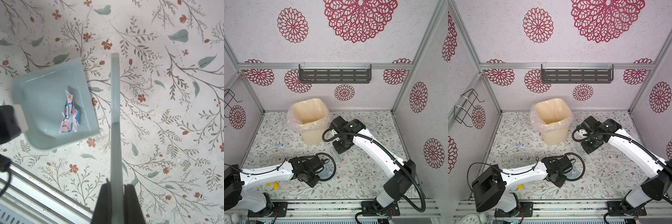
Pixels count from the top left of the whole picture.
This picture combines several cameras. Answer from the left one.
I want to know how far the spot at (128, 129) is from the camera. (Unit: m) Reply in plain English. In this image, the depth of the spot at (128, 129) is roughly 0.302 m.
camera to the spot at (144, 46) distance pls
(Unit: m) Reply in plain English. From where the picture was taken, the spot at (144, 46) is about 0.265 m away.
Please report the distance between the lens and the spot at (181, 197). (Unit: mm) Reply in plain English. Seen from the camera, the spot at (181, 197) lies at a depth of 328 mm.
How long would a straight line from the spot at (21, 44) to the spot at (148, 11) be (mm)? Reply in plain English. The segment joining the spot at (21, 44) and the spot at (148, 11) has a length of 221 mm.
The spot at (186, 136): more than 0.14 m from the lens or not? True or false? True.
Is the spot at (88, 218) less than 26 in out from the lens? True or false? True.
